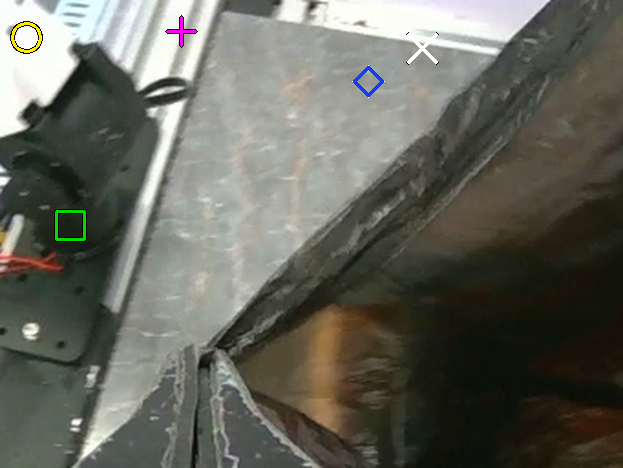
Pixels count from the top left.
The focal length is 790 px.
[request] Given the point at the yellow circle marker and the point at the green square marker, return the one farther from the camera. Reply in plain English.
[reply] The point at the green square marker is more distant.
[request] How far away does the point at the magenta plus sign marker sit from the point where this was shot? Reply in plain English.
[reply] I'd say 63.5 centimeters.
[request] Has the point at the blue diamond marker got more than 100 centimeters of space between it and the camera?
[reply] no
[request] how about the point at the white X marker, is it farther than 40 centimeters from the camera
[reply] yes
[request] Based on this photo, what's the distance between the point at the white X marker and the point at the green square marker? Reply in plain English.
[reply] ~32.5 centimeters
